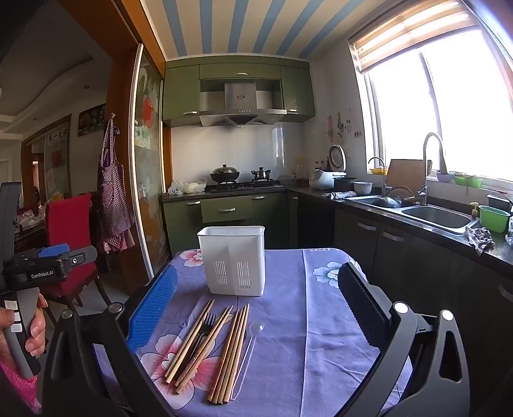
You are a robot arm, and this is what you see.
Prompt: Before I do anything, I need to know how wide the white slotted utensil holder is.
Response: 5.5 inches

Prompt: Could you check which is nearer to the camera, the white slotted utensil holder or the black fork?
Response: the black fork

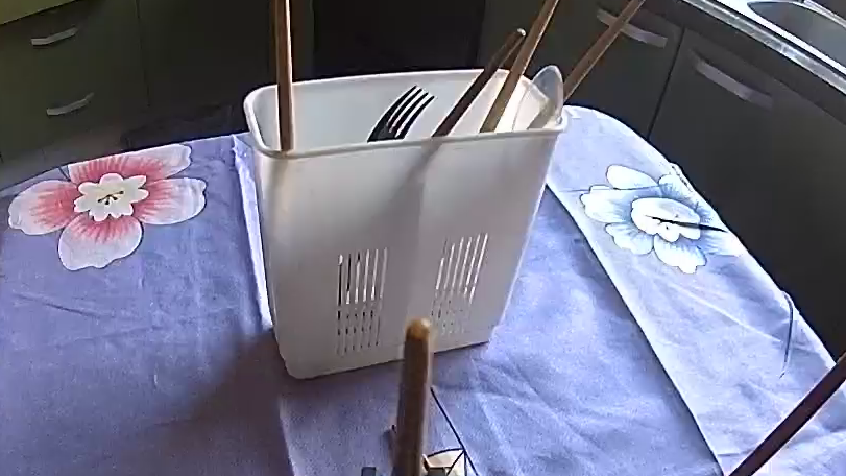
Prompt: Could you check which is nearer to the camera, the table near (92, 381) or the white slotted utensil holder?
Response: the white slotted utensil holder

